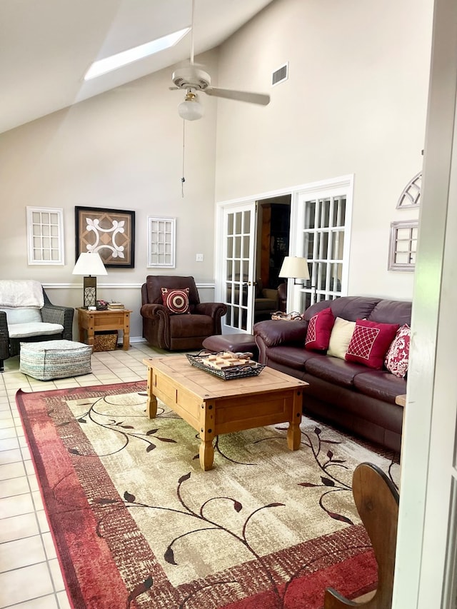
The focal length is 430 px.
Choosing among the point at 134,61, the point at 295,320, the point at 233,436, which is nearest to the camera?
the point at 233,436

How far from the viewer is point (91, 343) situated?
17.8 ft

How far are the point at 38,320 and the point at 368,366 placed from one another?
151 inches

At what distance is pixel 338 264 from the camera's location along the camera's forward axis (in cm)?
446

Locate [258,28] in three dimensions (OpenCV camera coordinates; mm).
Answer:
(376, -3501, 5512)

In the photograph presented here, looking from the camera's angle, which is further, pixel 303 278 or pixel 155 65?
pixel 155 65

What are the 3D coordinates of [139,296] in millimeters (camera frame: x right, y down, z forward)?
(-1288, -114, 6289)

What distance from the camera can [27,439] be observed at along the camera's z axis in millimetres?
2836

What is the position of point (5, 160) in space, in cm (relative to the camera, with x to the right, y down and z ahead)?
(-274, -177, 534)

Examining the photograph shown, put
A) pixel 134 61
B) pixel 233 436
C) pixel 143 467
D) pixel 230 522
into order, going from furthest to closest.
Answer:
pixel 134 61 > pixel 233 436 > pixel 143 467 > pixel 230 522

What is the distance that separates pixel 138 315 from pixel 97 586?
4854 mm

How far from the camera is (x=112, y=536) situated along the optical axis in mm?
1875

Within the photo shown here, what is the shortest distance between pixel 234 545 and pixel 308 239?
3.69 meters

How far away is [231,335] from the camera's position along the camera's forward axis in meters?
4.52

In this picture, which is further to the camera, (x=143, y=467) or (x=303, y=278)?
(x=303, y=278)

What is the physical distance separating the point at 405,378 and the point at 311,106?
3.19 m

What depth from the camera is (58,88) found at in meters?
4.50

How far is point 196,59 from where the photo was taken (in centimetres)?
630

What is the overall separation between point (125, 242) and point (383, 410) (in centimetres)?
443

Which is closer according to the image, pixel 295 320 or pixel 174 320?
pixel 295 320

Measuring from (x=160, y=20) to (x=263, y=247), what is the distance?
16.1 ft

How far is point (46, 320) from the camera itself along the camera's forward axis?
5.08m

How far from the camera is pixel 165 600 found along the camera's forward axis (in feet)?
5.03
